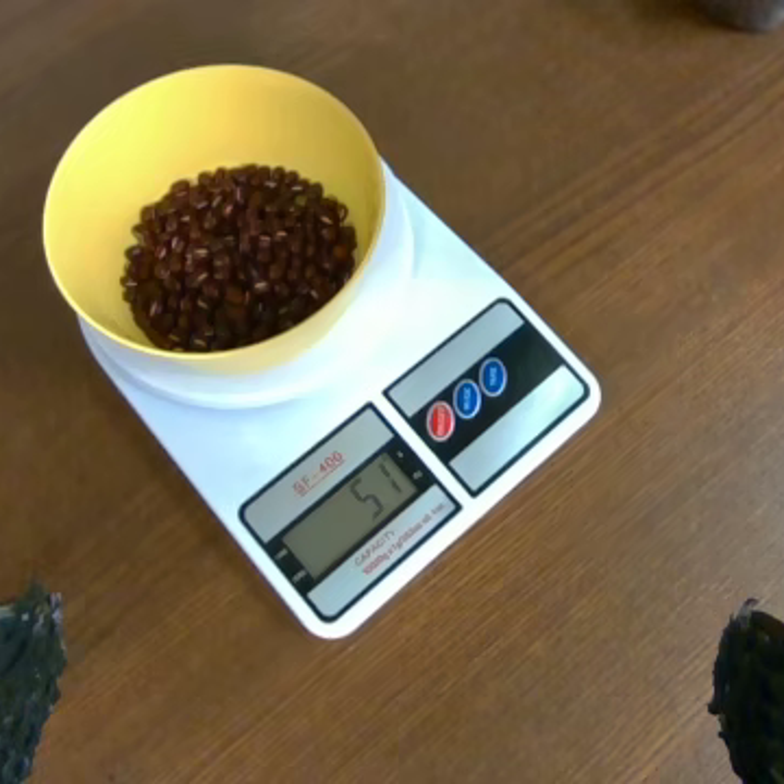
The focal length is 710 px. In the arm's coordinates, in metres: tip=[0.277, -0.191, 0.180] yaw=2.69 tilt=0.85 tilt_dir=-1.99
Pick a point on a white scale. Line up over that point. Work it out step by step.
White scale: pixel (351, 449)
Going straight down, the gripper lands at: (413, 670)
Offset right in the picture ≈ -0.025 m
Offset up in the picture ≈ 0.080 m
Picture right, in the arm's axes = (cos(yaw), sin(yaw)) = (cos(2.69), sin(2.69)) = (-0.900, 0.436)
Picture up, in the arm's axes = (-sin(yaw), cos(yaw)) = (-0.436, -0.900)
Move = offset right * picture right + offset up * picture up = -0.025 * (-0.900, 0.436) + 0.080 * (-0.436, -0.900) = (-0.012, -0.083) m
Target = tip + move = (0.277, -0.191) + (-0.012, -0.083) = (0.265, -0.274) m
Length of the move = sqrt((-0.012)^2 + (-0.083)^2) = 0.084 m
Lined up to begin with (within 0.02 m)? 0.084 >= 0.02, so no
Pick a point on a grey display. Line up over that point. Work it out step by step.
Grey display: pixel (377, 491)
Going straight down, the gripper lands at: (413, 670)
Offset right in the picture ≈ -0.014 m
Offset up in the picture ≈ 0.064 m
Picture right, in the arm's axes = (cos(yaw), sin(yaw)) = (cos(2.69), sin(2.69)) = (-0.900, 0.436)
Picture up, in the arm's axes = (-sin(yaw), cos(yaw)) = (-0.436, -0.900)
Move = offset right * picture right + offset up * picture up = -0.014 * (-0.900, 0.436) + 0.064 * (-0.436, -0.900) = (-0.015, -0.064) m
Target = tip + move = (0.277, -0.191) + (-0.015, -0.064) = (0.262, -0.255) m
Length of the move = sqrt((-0.015)^2 + (-0.064)^2) = 0.066 m
Lined up to begin with (within 0.02 m)? 0.066 >= 0.02, so no
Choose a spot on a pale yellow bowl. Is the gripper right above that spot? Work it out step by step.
Pale yellow bowl: pixel (221, 116)
Going straight down, the gripper lands at: (413, 670)
Offset right in the picture ≈ -0.077 m
Offset up in the picture ≈ 0.203 m
Picture right, in the arm's axes = (cos(yaw), sin(yaw)) = (cos(2.69), sin(2.69)) = (-0.900, 0.436)
Picture up, in the arm's axes = (-sin(yaw), cos(yaw)) = (-0.436, -0.900)
Move = offset right * picture right + offset up * picture up = -0.077 * (-0.900, 0.436) + 0.203 * (-0.436, -0.900) = (-0.019, -0.216) m
Target = tip + move = (0.277, -0.191) + (-0.019, -0.216) = (0.258, -0.407) m
Length of the move = sqrt((-0.019)^2 + (-0.216)^2) = 0.217 m
Lined up (within 0.02 m)? 0.217 >= 0.02, so no
